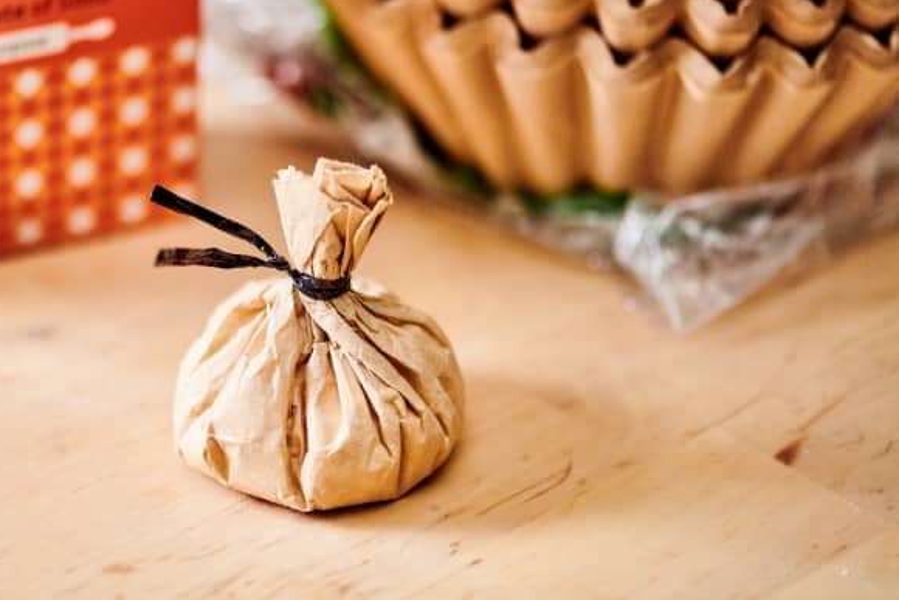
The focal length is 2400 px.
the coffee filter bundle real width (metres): 0.06
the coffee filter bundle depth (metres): 0.50
